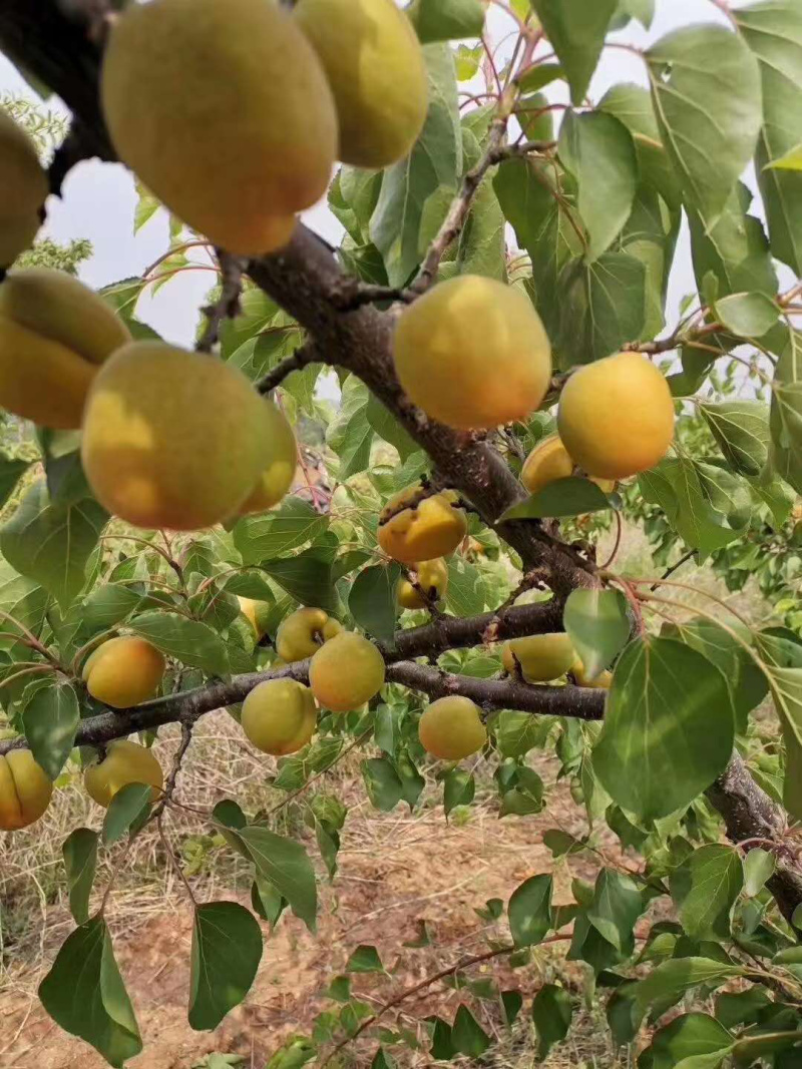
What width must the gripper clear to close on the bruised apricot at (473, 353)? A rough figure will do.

Roughly 4 cm.

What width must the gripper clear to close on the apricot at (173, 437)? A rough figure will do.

Roughly 5 cm.

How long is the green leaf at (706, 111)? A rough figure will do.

Roughly 6 cm.

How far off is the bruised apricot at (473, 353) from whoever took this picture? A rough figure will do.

Roughly 30 cm.

